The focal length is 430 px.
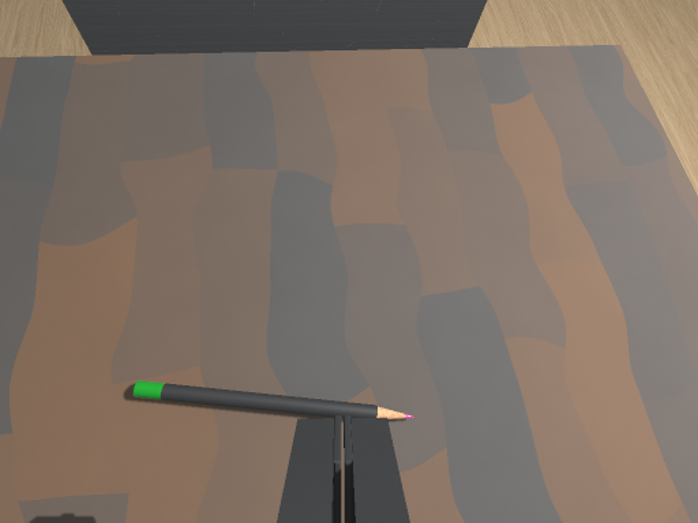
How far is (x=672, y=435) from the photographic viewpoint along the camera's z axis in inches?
9.51

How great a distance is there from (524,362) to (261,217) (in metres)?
0.18

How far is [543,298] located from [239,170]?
0.692 feet

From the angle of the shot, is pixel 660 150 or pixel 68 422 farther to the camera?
pixel 660 150

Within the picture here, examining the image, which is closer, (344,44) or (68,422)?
(68,422)

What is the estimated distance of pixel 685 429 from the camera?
0.799ft

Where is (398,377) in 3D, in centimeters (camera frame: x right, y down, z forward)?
(2.8, 6.5, 23.8)

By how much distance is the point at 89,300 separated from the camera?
23.8 centimetres

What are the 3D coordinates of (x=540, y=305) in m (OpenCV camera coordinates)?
(0.119, 0.027, 0.264)

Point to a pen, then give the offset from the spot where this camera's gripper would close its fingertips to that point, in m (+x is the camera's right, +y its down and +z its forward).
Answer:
(261, 401), offset (-0.043, 0.022, 0.107)

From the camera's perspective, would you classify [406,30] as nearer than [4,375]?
No

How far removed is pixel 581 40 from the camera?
159.3 centimetres

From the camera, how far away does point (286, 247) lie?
0.26 meters

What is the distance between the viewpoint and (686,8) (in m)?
1.73

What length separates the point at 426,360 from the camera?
0.800 ft

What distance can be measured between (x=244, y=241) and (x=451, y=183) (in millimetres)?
145

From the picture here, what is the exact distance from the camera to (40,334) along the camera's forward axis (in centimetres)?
22.8

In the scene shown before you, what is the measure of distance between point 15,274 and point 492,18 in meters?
1.79
